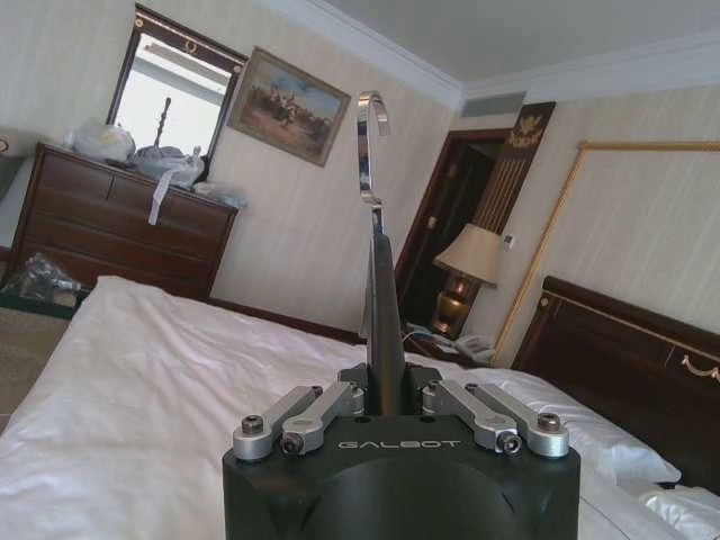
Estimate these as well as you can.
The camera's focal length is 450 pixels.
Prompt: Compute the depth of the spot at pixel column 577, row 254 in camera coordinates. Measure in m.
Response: Relative to the camera, the spot at pixel column 577, row 254 sits at a depth of 2.436 meters.

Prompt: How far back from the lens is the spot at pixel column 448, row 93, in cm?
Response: From the viewpoint of this photo, the spot at pixel column 448, row 93 is 389.1 centimeters away.

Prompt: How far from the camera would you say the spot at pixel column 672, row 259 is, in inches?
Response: The distance between the lens and the spot at pixel column 672, row 259 is 78.4 inches.

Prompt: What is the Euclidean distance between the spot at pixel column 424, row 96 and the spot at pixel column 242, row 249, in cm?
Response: As the crow flies, the spot at pixel column 424, row 96 to the spot at pixel column 242, row 249 is 203.1 centimeters.

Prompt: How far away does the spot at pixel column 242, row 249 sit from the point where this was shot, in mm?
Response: The spot at pixel column 242, row 249 lies at roughly 3583 millimeters from the camera.

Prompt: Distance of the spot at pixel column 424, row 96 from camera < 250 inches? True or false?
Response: True

